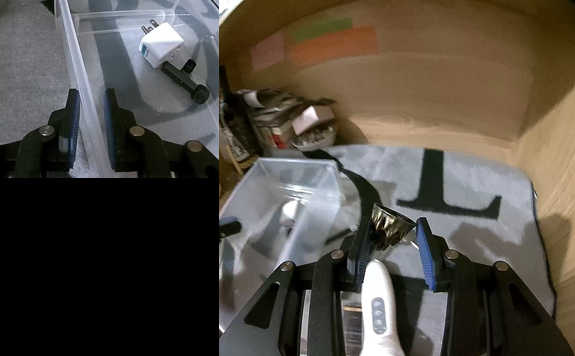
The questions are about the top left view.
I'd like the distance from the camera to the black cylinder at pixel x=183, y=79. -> approximately 0.184 m
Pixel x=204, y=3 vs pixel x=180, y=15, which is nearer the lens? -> pixel x=204, y=3
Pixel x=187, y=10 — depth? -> approximately 0.204 m
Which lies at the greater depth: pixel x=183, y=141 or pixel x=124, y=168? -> pixel x=183, y=141
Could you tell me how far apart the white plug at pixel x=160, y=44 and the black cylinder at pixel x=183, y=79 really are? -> approximately 0.044 m
